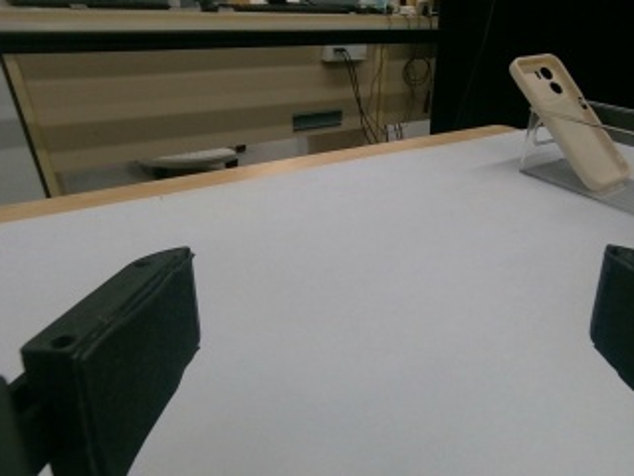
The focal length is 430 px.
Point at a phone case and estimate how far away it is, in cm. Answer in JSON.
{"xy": [539, 74], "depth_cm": 51.2}
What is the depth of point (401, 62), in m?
1.677
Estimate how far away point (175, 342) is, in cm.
8.3
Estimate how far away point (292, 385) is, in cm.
21.1
